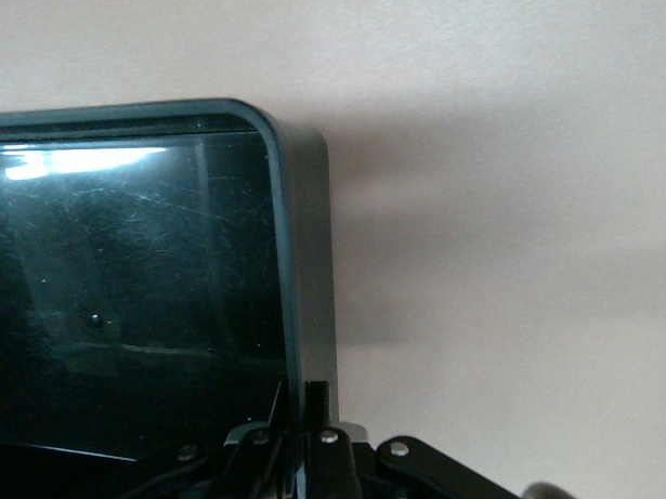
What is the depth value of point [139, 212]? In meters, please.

0.225 m

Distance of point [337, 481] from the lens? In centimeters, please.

9.1 cm

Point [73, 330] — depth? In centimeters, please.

27.1 cm

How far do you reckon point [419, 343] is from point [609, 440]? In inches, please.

5.1 in

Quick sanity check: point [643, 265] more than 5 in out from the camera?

yes

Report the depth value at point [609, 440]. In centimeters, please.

24.9 cm

